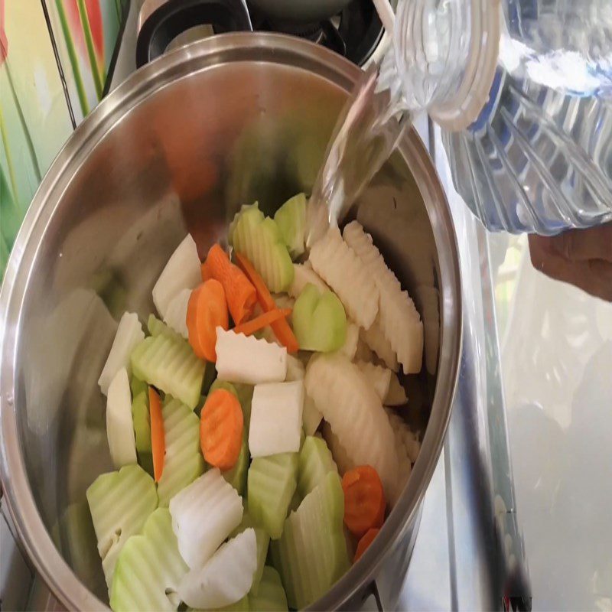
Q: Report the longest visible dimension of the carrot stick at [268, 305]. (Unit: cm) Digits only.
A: 5.6
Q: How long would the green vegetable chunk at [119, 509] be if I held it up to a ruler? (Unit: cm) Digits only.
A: 5.3
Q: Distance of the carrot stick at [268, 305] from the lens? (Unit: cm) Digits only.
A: 49.3
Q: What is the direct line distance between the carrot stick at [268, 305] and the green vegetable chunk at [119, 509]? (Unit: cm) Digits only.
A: 12.2
